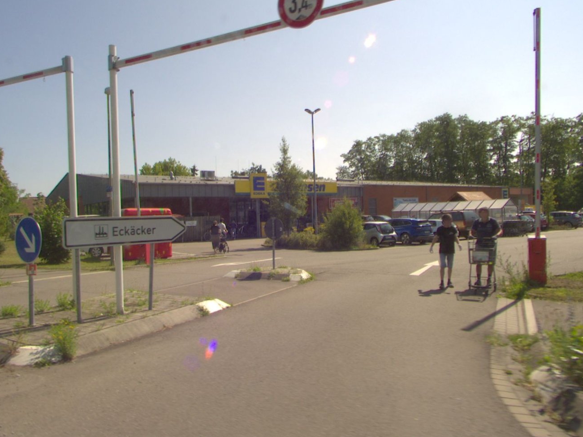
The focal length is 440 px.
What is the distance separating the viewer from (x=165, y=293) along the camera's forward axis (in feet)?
30.3

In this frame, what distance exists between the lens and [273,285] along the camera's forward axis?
34.5 ft

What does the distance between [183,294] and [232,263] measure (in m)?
8.30

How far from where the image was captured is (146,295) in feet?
26.3

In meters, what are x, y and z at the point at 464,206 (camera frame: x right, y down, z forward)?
(13.57, -0.89, 35.51)

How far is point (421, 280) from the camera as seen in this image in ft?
37.4

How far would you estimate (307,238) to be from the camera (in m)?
26.1

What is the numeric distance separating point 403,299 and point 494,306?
1563mm

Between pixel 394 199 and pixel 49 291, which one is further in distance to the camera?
pixel 394 199

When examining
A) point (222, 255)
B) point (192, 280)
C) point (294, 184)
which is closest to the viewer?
point (192, 280)

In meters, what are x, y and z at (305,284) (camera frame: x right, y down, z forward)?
(0.33, 1.52, 10.55)

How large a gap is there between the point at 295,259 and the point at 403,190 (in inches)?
1757

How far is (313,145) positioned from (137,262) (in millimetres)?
13825

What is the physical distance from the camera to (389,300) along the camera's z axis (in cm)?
876

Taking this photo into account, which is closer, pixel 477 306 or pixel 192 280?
pixel 477 306

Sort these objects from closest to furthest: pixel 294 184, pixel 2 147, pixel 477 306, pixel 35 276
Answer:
pixel 477 306, pixel 35 276, pixel 294 184, pixel 2 147

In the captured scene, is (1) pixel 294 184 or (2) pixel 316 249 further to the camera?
(1) pixel 294 184

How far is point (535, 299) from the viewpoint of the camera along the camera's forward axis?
29.3 ft

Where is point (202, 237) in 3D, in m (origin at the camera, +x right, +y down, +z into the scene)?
(-7.30, 1.47, 35.72)

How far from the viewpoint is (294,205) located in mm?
28511

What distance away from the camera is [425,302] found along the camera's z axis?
8.58 metres

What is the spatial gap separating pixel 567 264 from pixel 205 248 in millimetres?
19089

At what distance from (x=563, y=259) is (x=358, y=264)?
23.8 ft
